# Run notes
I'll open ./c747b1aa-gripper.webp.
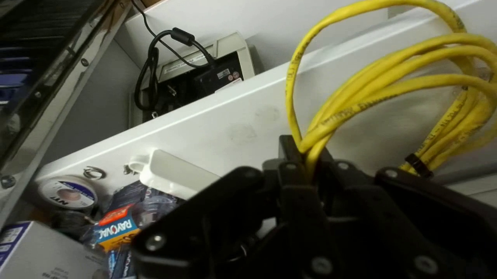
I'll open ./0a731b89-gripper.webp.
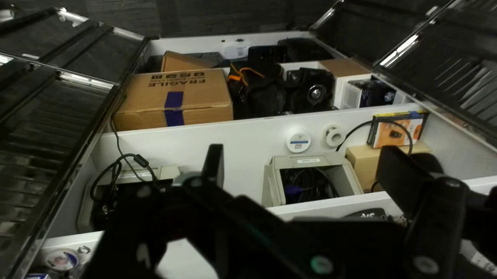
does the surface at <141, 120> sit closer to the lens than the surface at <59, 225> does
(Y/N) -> N
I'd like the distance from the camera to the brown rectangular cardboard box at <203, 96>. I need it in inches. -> 33.4 inches
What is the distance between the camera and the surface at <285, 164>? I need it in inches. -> 29.0 inches
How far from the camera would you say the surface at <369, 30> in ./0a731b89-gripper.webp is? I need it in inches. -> 44.2 inches
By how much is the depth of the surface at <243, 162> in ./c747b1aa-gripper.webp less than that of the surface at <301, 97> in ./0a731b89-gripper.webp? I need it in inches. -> 28.9 inches
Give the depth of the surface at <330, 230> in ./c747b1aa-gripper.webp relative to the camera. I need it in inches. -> 3.1 inches
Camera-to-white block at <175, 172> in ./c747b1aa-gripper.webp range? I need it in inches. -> 9.0 inches
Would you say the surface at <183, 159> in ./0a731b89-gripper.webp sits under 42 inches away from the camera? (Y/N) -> Y
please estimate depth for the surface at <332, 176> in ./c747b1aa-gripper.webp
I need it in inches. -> 4.9 inches
